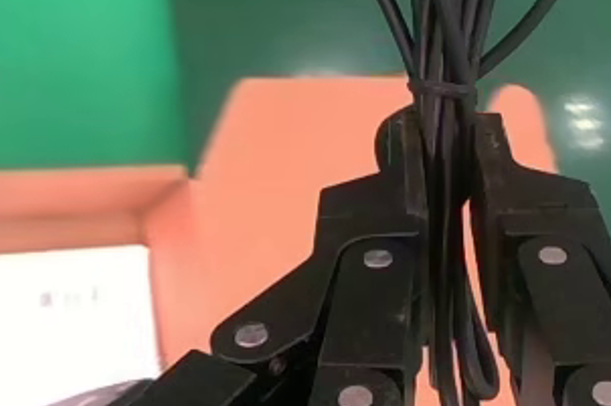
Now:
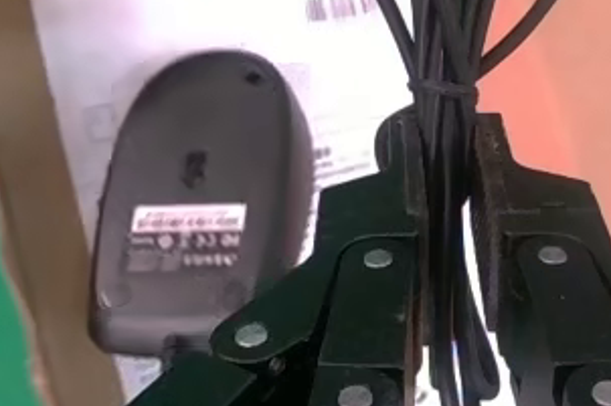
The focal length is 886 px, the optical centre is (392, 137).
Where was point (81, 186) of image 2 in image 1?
out of view
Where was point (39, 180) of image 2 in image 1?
out of view
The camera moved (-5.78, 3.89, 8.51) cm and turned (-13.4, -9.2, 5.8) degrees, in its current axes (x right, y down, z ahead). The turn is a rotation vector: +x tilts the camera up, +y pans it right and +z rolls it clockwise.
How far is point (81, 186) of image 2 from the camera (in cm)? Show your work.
In image 1: out of view, so can't triangulate
Estimated depth ≈ 29.0 cm
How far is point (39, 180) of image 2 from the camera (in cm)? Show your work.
In image 1: out of view, so can't triangulate
Estimated depth ≈ 28.5 cm
